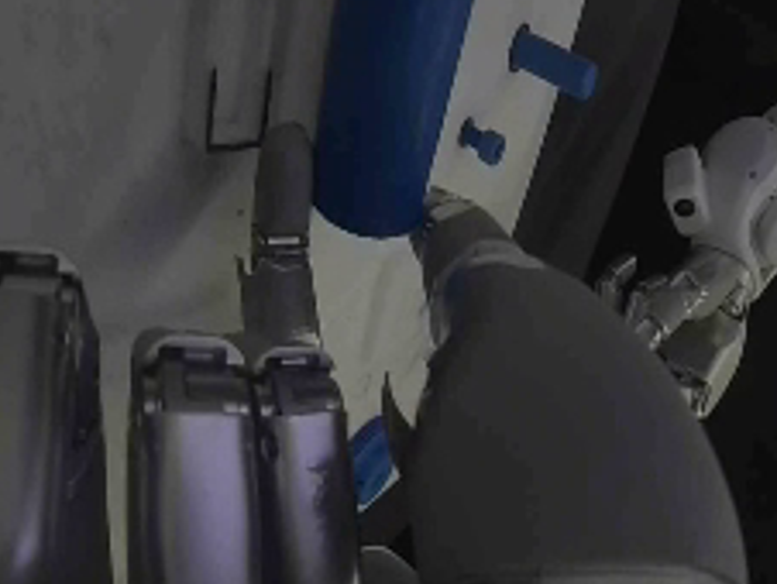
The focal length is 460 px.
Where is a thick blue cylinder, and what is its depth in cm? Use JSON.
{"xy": [403, 5], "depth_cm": 10.3}
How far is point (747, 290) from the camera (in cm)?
32.1
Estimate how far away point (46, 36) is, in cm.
8.4
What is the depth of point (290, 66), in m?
0.12
